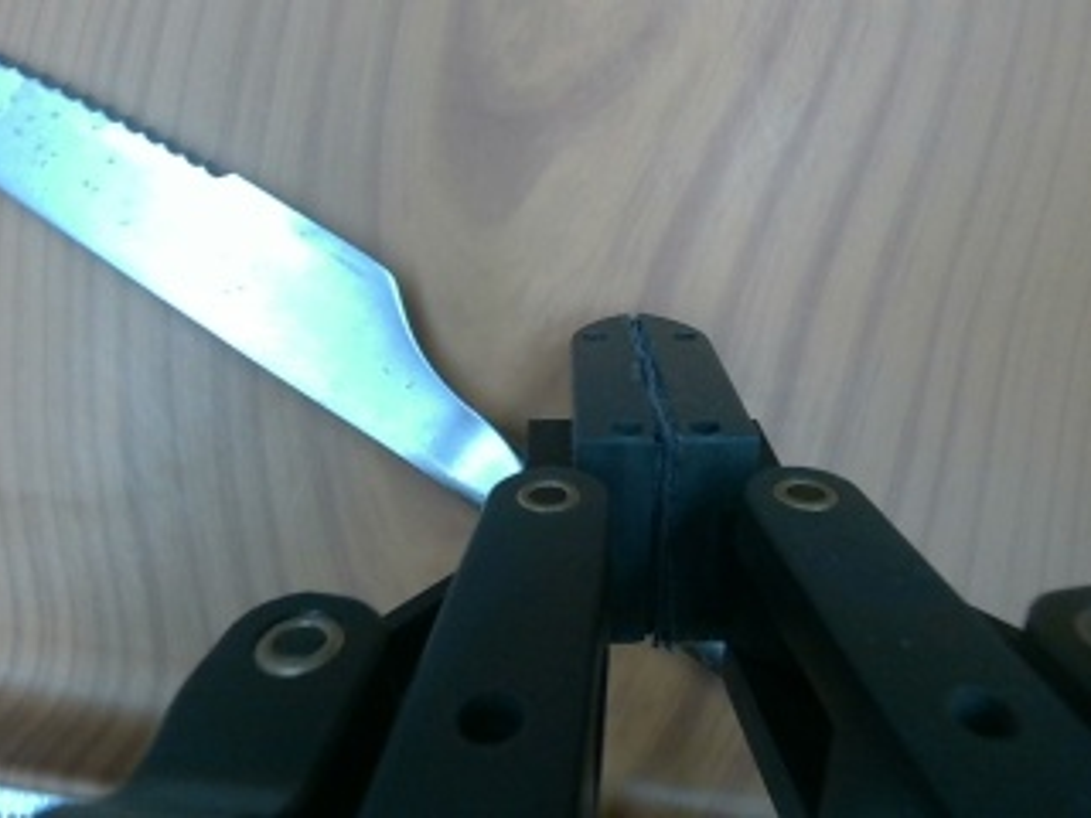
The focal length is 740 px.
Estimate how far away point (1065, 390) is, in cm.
11.4
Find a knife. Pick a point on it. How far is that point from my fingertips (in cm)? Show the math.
Where the fingertips would meet: at (649, 422), depth: about 11.2 cm
Knife: at (288, 294), depth: about 10.6 cm
Ahead = object depth - fingertip depth = 10.6 - 11.2 = -0.6 cm
Right of the fingertips: about -5.2 cm
Down from the fingertips: about -1.8 cm
Total distance = sqrt(ahead^2 + right^2 + down^2) = sqrt((-0.6)^2 + (-5.2)^2 + (-1.8)^2) = 5.5 cm
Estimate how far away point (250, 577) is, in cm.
10.9
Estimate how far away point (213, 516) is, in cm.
10.8
